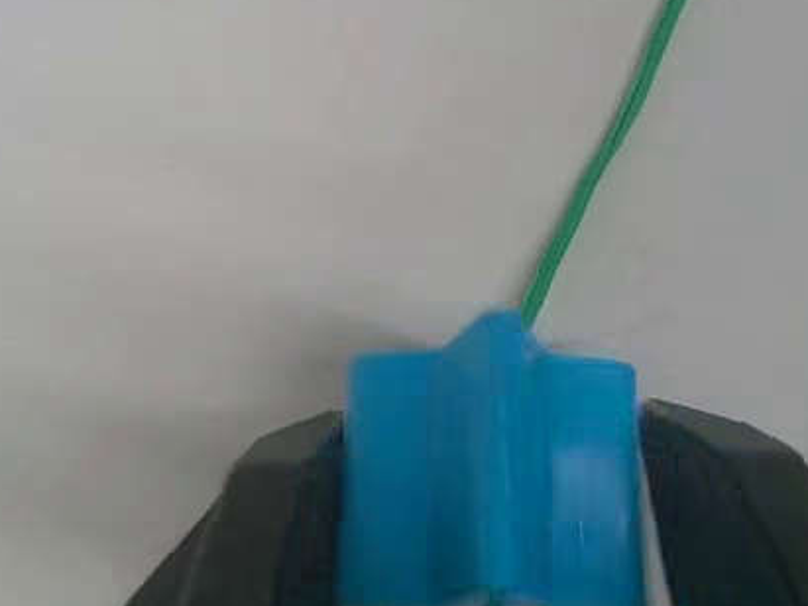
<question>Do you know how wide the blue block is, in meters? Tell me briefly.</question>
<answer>Approximately 0.033m.</answer>
